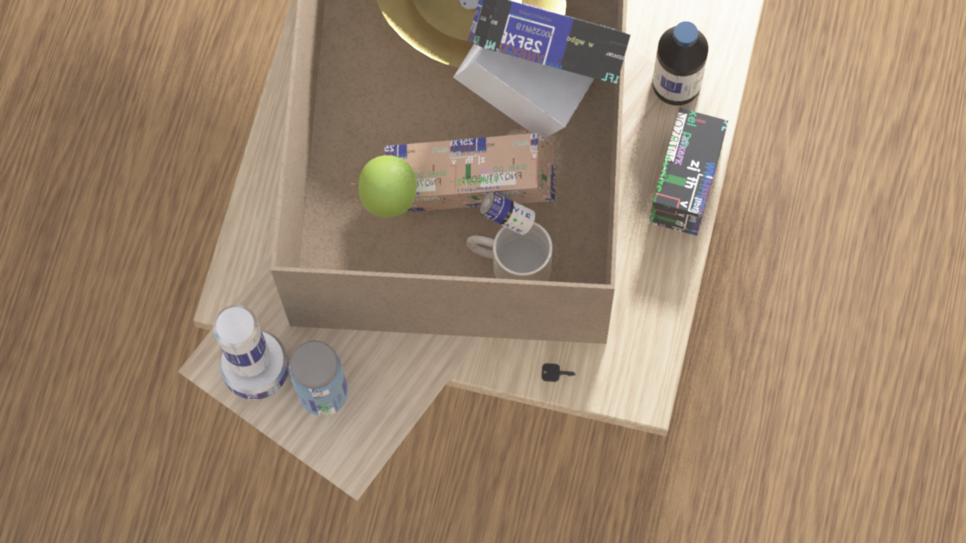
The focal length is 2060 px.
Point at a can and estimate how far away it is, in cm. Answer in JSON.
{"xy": [241, 340], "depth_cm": 241.8}
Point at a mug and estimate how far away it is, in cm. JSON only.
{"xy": [518, 253], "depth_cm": 261.9}
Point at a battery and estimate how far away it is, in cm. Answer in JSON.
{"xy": [507, 213], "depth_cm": 250.9}
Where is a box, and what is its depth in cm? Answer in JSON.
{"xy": [549, 38], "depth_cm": 241.6}
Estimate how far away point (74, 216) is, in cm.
355.9
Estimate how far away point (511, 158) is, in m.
2.53
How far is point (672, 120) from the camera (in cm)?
268.3
